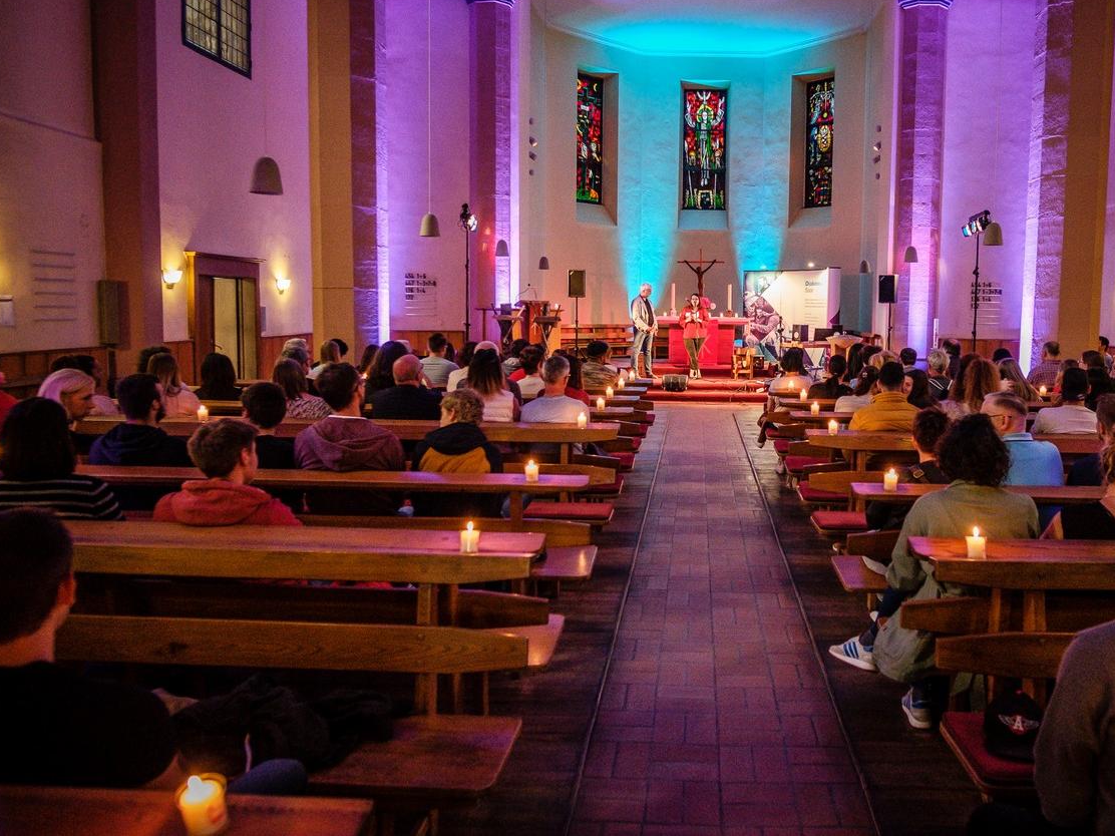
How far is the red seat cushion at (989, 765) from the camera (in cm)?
240.0
